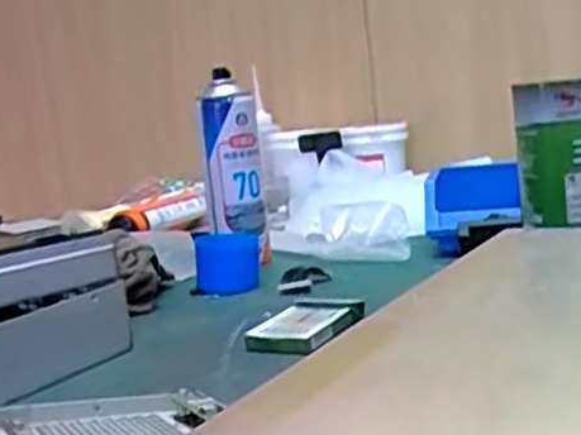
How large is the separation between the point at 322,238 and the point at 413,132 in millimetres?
432

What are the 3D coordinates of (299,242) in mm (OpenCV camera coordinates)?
(11, 30, 1003)

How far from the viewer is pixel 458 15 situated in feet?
4.631

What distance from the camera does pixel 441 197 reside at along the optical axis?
93.4 centimetres

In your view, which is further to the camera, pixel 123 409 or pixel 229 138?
pixel 229 138

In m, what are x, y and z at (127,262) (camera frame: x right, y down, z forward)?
(-0.157, 0.043, 0.801)

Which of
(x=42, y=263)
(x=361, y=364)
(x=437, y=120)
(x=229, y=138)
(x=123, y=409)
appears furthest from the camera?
(x=437, y=120)

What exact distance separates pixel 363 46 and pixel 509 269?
3.571 ft

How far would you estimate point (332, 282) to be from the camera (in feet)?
2.724

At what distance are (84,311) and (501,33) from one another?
3.280 ft

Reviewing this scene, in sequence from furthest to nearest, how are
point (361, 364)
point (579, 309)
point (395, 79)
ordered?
point (395, 79), point (579, 309), point (361, 364)

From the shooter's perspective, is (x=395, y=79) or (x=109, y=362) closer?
(x=109, y=362)

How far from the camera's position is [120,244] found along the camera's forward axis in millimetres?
799

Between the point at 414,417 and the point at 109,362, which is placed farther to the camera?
the point at 109,362

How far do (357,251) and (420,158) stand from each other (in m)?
0.442

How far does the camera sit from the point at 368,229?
97.8 centimetres

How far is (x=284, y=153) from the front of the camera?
1434mm

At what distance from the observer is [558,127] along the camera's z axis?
0.648m

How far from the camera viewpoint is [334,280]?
2.740 feet

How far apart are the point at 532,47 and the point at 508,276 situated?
3.412ft

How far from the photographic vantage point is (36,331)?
581 mm

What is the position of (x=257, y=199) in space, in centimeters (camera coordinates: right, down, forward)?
(-3.6, -2.0, 91.0)

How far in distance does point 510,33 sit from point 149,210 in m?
0.673
